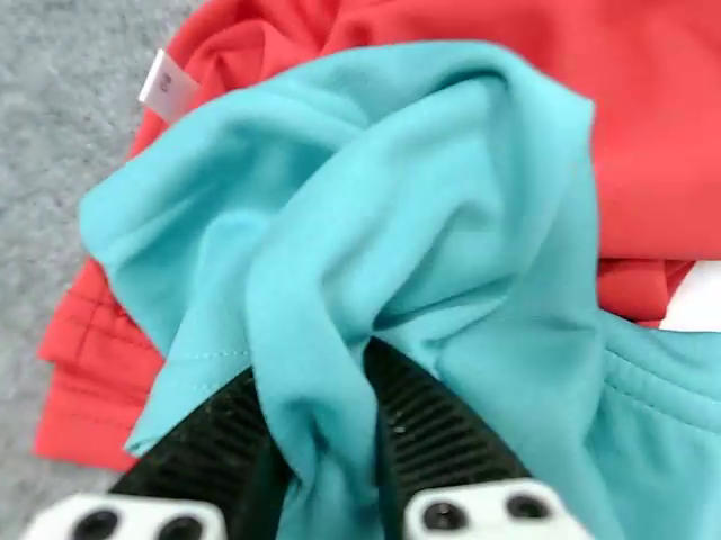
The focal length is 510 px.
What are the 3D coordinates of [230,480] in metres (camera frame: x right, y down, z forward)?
(-0.019, 0.035, 0.083)

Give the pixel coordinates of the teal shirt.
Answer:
(394, 203)

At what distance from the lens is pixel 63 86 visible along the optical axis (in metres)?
0.131

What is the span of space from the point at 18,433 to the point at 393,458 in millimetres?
97

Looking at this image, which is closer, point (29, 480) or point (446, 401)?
point (446, 401)

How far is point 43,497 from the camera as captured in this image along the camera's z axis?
126 mm

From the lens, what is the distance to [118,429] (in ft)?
0.408

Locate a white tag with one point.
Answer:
(163, 84)

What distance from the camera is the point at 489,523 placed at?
0.071m

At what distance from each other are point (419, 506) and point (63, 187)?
11.3cm

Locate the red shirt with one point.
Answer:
(653, 135)

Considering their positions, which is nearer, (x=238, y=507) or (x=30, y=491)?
(x=238, y=507)

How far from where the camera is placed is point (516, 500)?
0.248 feet

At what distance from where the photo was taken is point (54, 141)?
0.130 metres

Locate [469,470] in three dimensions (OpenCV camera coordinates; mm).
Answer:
(20, 34, 84)

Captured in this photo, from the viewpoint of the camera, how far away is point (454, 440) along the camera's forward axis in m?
0.090

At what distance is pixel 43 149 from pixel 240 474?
0.320 feet

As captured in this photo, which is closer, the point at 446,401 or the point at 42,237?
the point at 446,401

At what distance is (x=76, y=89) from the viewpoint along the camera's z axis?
0.131m
